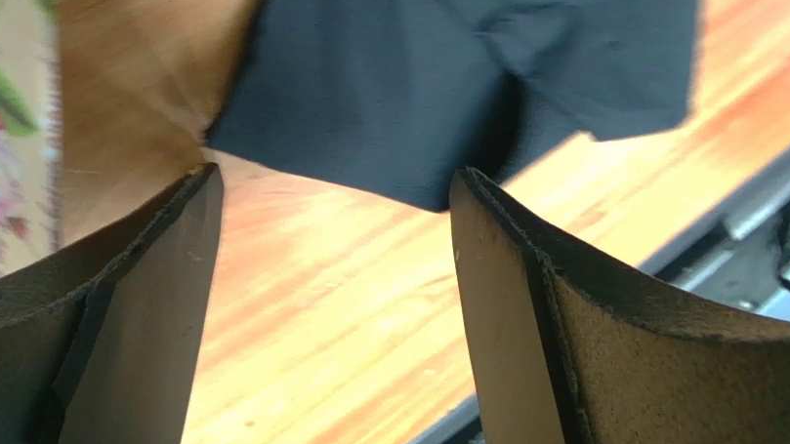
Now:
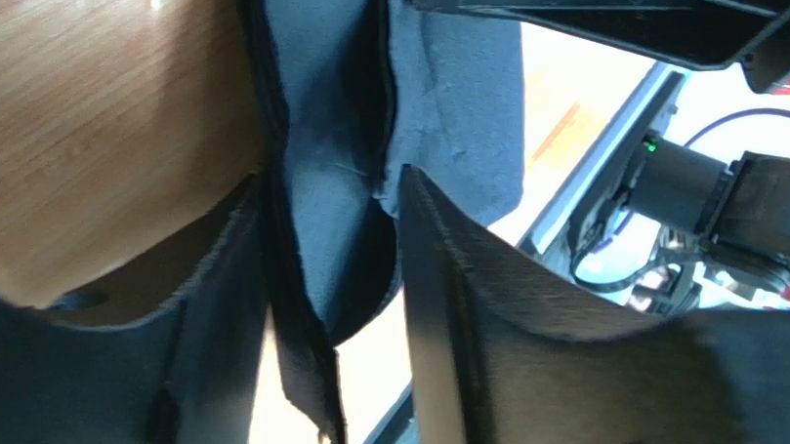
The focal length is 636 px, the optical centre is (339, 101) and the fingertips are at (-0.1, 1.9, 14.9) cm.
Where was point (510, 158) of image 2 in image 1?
[675, 64]
